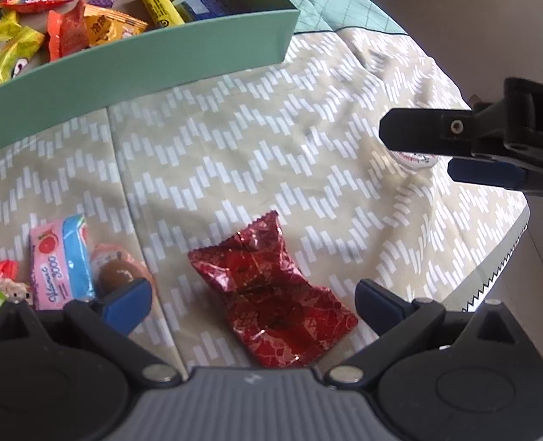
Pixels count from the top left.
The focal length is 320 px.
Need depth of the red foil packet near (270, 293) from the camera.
15.6 cm.
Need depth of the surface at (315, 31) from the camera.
28.0 cm.
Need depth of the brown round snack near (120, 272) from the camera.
16.0 cm.
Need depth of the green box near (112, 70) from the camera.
17.3 cm.
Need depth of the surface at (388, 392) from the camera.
5.5 cm.
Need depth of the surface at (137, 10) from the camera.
23.9 cm.
